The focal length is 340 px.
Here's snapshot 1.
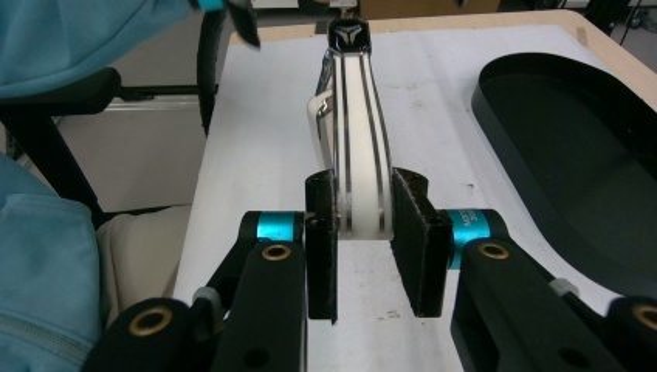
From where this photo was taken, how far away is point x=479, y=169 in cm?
Close to 32.8 centimetres.
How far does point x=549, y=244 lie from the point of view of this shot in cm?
Approximately 27.4 centimetres.
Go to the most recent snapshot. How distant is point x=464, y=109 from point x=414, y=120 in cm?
They're about 6.3 centimetres apart.
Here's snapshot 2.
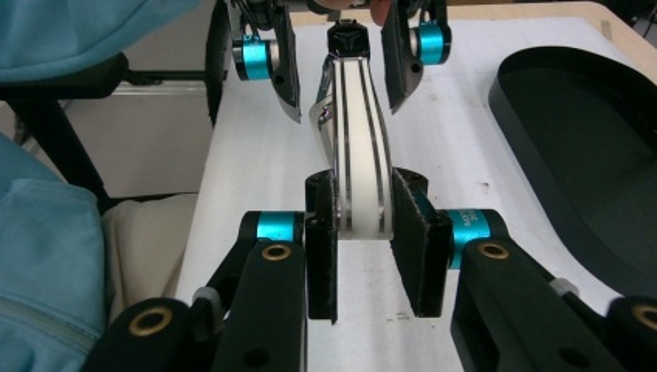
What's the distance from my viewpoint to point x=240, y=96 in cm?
Estimated at 39.1 centimetres.
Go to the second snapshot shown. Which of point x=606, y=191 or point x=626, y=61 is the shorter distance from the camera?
Point x=606, y=191.
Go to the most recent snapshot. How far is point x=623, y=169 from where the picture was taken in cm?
Around 31.1 centimetres.
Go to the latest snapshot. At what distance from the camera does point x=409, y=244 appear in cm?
Point x=409, y=244 sits about 7.8 centimetres away.
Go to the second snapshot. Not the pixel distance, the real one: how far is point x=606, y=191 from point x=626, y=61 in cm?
That's roughly 25.9 centimetres.
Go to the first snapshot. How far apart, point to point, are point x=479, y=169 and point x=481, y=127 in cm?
Somewhere around 6.3 centimetres.
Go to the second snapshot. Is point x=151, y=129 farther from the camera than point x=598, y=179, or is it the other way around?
That's point x=151, y=129.
